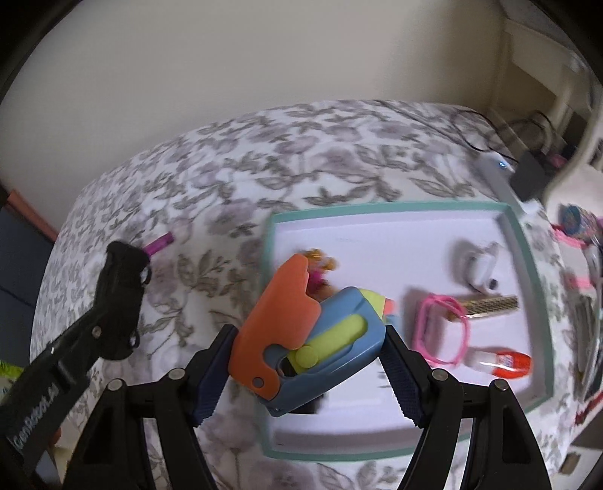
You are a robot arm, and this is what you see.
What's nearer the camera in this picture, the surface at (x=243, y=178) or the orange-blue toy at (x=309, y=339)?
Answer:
The orange-blue toy at (x=309, y=339) is the nearer one.
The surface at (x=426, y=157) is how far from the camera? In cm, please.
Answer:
The depth is 27.9 centimetres.
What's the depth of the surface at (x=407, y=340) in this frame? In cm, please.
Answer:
The camera is 18.9 centimetres from the surface at (x=407, y=340).
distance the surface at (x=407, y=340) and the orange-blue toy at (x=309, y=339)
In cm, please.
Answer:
Around 13.0 centimetres.
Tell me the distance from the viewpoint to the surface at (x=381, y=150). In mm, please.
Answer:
About 295 millimetres from the camera.
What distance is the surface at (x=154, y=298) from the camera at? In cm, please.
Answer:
The surface at (x=154, y=298) sits about 25.8 centimetres away.
